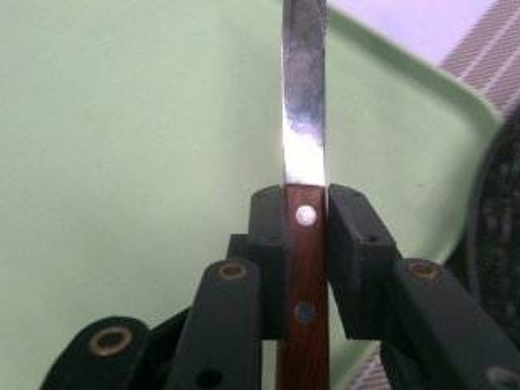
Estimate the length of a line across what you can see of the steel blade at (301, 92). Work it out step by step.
True size ~ 1.1 cm
Opposite edges: (283, 92), (323, 92)
Size in the image = 323 - 283 = 40 px
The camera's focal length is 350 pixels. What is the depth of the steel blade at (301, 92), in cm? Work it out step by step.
Distance from the camera = focal length * true size / size in the image = 350 * 1.1 / 40 = 9.6 cm
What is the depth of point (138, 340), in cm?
5.7
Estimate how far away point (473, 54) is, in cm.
18.0
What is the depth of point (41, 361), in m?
0.156
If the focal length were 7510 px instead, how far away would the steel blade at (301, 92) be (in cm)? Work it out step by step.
Distance from the camera = focal length * true size / size in the image = 7510 * 1.1 / 40 = 206.5 cm
